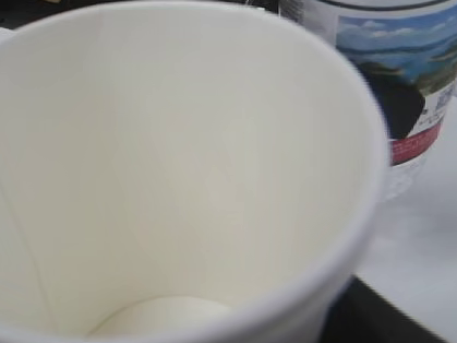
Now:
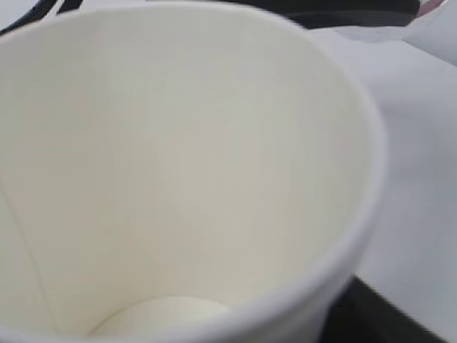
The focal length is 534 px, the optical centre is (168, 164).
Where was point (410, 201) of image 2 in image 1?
[424, 238]
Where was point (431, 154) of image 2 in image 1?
[443, 191]
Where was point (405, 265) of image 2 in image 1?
[419, 301]
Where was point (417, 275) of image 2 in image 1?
[431, 311]
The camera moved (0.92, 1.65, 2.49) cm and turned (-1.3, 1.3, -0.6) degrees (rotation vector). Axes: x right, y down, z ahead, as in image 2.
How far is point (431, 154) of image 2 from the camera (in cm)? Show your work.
Same point in image 1: (443, 191)
Lens distortion: small
With the camera's turn undone = (443, 191) rotated by (1.3, -1.3, 0.6) degrees = (427, 181)
Parallax in y = 181 - 154 = 27 px
Pixels from centre = 181 - 164 = 17 px
Depth = (focal length * move down - pixels from centre * move ahead) / parallax = (534 * 1.65 - 17 * 2.49) / 27 = (881.1 - 42.33) / 27 = 838.77 / 27 = 31.1 cm
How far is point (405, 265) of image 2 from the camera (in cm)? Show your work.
Same point in image 1: (419, 301)
Lens distortion: small
With the camera's turn undone = (419, 301) rotated by (1.3, -1.3, 0.6) degrees = (402, 289)
Parallax in y = 289 - 265 = 24 px
Pixels from centre = 289 - 164 = 125 px
Depth = (focal length * move down - pixels from centre * move ahead) / parallax = (534 * 1.65 - 125 * 2.49) / 24 = (881.1 - 311.25) / 24 = 569.85 / 24 = 23.7 cm
